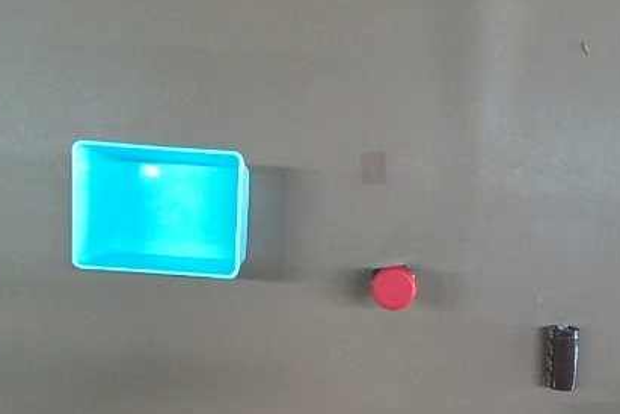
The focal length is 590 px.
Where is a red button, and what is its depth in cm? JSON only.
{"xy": [394, 283], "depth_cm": 50.5}
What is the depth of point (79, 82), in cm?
54.7
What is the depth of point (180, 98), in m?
0.55
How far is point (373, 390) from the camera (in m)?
0.60
